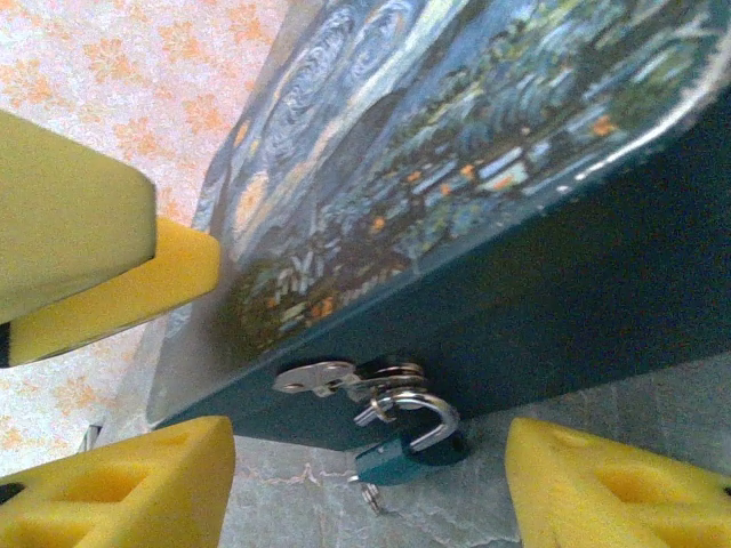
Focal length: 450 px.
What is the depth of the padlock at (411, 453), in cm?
13.3
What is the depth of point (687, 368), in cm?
9.7
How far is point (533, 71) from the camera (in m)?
0.060
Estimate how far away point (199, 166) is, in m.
0.631
